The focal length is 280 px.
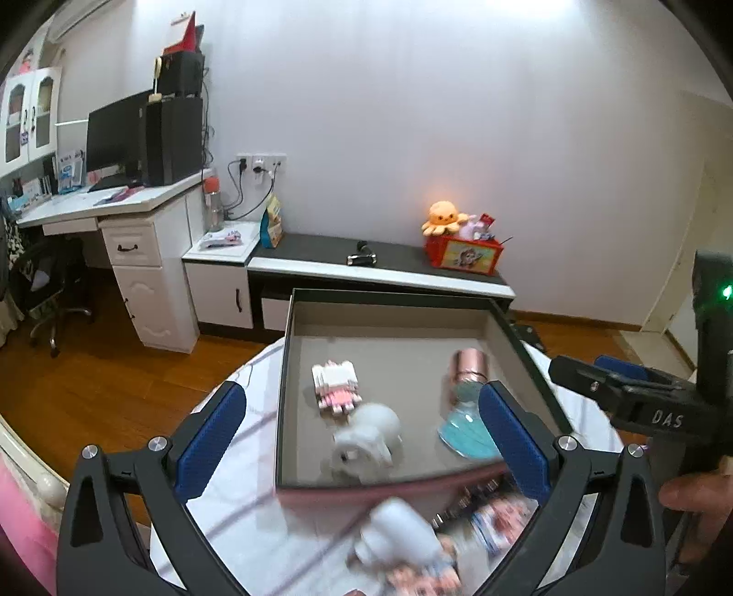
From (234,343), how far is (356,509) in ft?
4.030

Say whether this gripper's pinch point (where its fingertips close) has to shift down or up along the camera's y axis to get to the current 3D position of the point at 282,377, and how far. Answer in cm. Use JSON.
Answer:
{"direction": "down", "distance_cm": 3.1}

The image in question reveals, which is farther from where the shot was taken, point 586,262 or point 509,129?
point 586,262

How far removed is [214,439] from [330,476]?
0.567 feet

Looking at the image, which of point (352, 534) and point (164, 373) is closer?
point (352, 534)

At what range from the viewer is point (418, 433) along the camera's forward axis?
0.850 ft

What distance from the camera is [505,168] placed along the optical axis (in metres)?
1.178

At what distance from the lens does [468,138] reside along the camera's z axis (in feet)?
3.618

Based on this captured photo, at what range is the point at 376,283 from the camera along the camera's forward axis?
1.109m

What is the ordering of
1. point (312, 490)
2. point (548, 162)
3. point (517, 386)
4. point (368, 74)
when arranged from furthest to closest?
point (548, 162) → point (368, 74) → point (517, 386) → point (312, 490)

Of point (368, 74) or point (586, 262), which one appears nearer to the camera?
point (368, 74)

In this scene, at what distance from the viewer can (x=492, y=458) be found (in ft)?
0.765

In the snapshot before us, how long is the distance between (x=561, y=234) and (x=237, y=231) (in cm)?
181.0

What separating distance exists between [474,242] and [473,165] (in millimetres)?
393

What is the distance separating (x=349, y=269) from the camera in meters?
1.139

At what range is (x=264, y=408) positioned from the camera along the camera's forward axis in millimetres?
261

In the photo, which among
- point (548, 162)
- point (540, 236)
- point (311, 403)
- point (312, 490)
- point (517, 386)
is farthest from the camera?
point (540, 236)

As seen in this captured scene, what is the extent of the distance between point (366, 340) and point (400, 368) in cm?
5.8

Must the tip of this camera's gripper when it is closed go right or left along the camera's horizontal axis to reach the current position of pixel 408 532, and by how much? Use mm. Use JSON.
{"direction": "right", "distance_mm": 34}

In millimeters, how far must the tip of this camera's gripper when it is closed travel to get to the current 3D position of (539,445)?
86

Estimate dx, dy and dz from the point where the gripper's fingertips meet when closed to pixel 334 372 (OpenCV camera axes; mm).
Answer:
(-25, 35, 145)

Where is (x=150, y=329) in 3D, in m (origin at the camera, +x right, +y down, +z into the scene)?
(-0.962, 0.125, 1.038)

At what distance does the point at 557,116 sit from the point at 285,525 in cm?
179.7

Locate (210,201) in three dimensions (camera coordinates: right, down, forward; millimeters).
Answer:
(-691, -465, 1115)

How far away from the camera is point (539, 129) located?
103.3 cm

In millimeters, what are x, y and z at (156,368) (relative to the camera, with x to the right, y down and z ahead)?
(-935, 305, 1032)

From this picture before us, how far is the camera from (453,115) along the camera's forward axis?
40.98 inches
